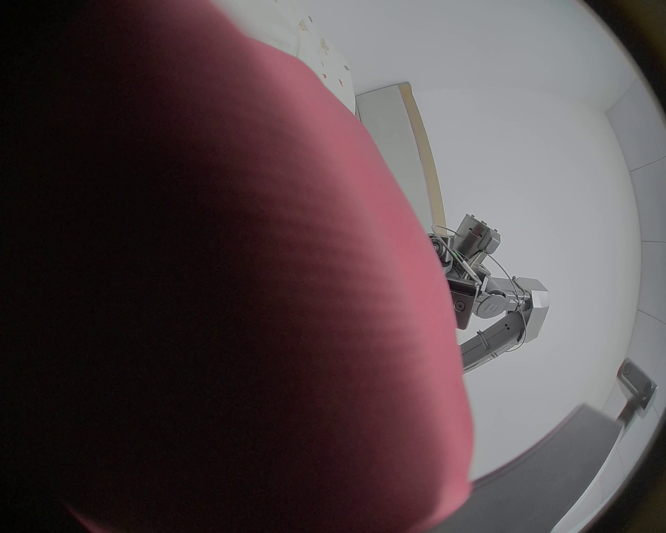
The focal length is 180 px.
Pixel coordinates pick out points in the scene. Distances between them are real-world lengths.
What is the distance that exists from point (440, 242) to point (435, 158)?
3.678ft

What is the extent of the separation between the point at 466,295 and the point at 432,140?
1.253 metres

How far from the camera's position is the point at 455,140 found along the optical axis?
867 mm

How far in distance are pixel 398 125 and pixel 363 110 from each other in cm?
26.7

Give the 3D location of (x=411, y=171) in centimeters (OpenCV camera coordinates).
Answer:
(43.6, -53.5, 87.9)

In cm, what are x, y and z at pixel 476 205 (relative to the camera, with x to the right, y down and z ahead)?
(88.0, -38.0, 88.7)

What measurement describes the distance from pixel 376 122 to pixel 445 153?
47.5cm

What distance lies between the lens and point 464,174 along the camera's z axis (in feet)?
2.895

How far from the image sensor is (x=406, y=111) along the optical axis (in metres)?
0.830

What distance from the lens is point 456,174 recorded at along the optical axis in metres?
0.900

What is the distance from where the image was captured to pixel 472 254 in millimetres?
203

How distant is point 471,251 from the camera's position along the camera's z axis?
202 millimetres

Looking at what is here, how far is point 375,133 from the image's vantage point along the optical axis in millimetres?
923

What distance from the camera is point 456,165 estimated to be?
89.1 centimetres

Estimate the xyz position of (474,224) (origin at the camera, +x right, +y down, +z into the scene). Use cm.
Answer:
(18.0, -5.5, 19.1)

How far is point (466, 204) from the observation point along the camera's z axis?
0.908 m
